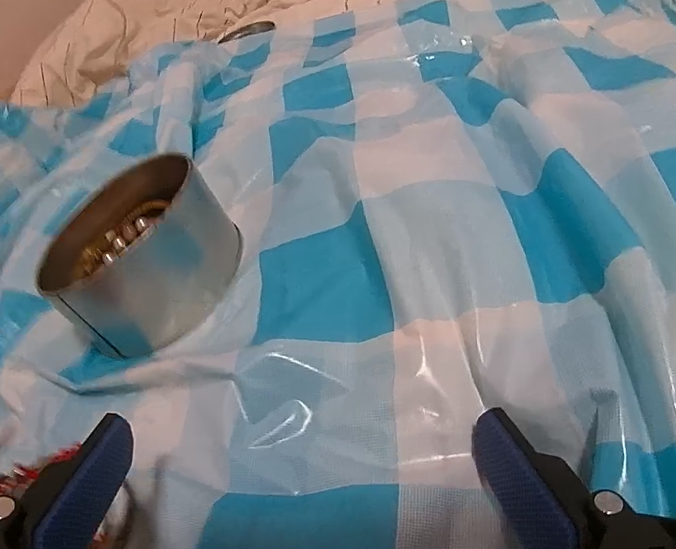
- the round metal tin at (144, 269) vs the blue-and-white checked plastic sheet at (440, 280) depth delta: 23 mm
